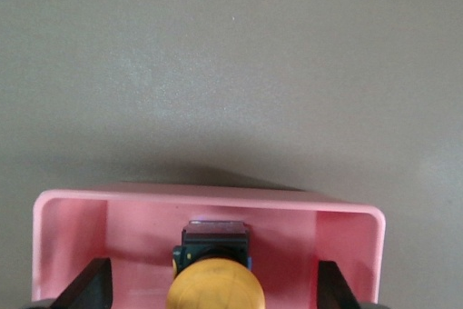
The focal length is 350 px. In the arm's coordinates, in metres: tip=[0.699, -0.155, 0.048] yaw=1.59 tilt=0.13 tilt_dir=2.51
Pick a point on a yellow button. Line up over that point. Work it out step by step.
Yellow button: pixel (215, 301)
Spot straight below the gripper: (217, 269)
Gap right in the image ≈ -0.002 m
Gap up in the image ≈ 0.000 m
Image right, in the arm's axes = (cos(yaw), sin(yaw)) = (cos(1.59), sin(1.59)) = (-0.019, 1.000)
Image up, in the arm's axes = (-sin(yaw), cos(yaw)) = (-1.000, -0.019)
Move = gap right × image right + gap up × image up = -0.002 × (-0.019, 1.000) + 0.000 × (-1.000, -0.019) = (0.000, -0.002) m
Goal = tip + move = (0.699, -0.155) + (0.000, -0.002) = (0.699, -0.157) m
Distance to move = √(0.000² + (-0.002)²) = 0.002 m
Already lined up (within 0.02 m)? 0.002 < 0.02, so yes
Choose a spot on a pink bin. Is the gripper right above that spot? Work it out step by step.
Pink bin: pixel (126, 222)
Spot straight below the gripper: (217, 269)
Gap right in the image ≈ -0.053 m
Gap up in the image ≈ 0.012 m
Image right, in the arm's axes = (cos(yaw), sin(yaw)) = (cos(1.59), sin(1.59)) = (-0.019, 1.000)
Image up, in the arm's axes = (-sin(yaw), cos(yaw)) = (-1.000, -0.019)
Move = gap right × image right + gap up × image up = -0.053 × (-0.019, 1.000) + 0.012 × (-1.000, -0.019) = (-0.011, -0.053) m
Goal = tip + move = (0.699, -0.155) + (-0.011, -0.053) = (0.688, -0.208) m
Distance to move = √((-0.011)² + (-0.053)²) = 0.054 m
Lined up (within 0.02 m)? 0.054 ≥ 0.02, so no
